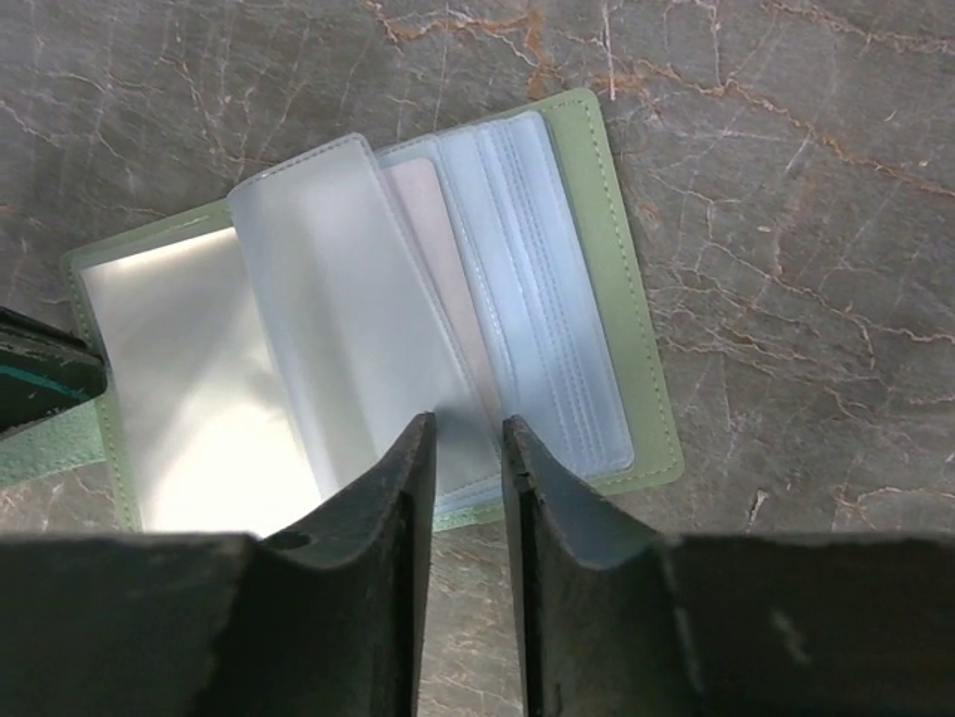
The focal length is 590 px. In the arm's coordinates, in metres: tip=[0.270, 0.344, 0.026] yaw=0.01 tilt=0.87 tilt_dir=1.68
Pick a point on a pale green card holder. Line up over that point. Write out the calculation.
Pale green card holder: pixel (572, 112)
Spot straight below the gripper: (469, 426)
Gap right in the image ≈ 0.028 m
Gap up in the image ≈ 0.082 m
Image right, in the arm's axes = (cos(yaw), sin(yaw)) = (cos(0.01), sin(0.01)) = (1.000, 0.010)
Image up, in the arm's axes = (-sin(yaw), cos(yaw)) = (-0.010, 1.000)
Move = gap right × image right + gap up × image up = 0.028 × (1.000, 0.010) + 0.082 × (-0.010, 1.000) = (0.027, 0.082) m
Target = tip + move = (0.270, 0.344) + (0.027, 0.082) = (0.297, 0.426) m
Distance to move = √(0.027² + 0.082²) = 0.086 m
Lined up already (within 0.02 m)? 0.086 ≥ 0.02, so no
